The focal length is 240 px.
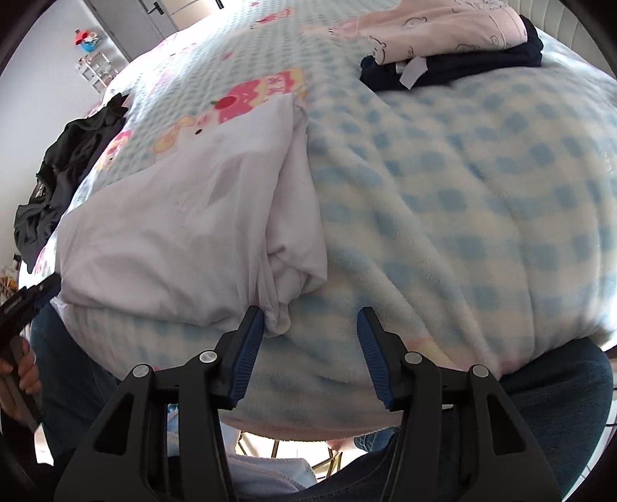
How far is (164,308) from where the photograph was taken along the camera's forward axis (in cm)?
13.6

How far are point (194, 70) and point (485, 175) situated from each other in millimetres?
599

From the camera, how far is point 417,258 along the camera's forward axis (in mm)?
116

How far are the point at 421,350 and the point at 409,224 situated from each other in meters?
0.07

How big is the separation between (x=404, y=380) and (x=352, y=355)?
0.05 meters

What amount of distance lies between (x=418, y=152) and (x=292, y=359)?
15.3 cm

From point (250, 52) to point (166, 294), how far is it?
1.501 ft

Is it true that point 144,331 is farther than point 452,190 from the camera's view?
Yes

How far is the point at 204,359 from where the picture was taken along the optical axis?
7.3 cm

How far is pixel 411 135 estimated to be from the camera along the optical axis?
5.76 inches

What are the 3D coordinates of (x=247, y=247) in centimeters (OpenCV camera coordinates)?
(-2.9, -0.3, 11.6)

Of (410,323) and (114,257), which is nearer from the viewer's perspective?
(410,323)

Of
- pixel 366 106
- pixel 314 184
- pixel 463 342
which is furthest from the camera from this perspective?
pixel 366 106

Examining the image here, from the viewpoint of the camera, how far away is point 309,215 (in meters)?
0.12

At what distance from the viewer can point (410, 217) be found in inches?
4.78

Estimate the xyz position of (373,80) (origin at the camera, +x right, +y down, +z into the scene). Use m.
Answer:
(0.067, -0.172, 0.184)

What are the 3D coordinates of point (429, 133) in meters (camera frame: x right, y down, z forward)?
(0.091, -0.088, 0.142)

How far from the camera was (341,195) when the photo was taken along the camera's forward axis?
13.7cm

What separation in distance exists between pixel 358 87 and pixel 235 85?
0.19 meters

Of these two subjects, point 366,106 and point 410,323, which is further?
point 366,106

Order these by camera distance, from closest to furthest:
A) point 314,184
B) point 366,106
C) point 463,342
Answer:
point 463,342 → point 314,184 → point 366,106

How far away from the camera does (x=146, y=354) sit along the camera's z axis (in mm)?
152

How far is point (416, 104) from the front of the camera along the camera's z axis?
0.16 metres
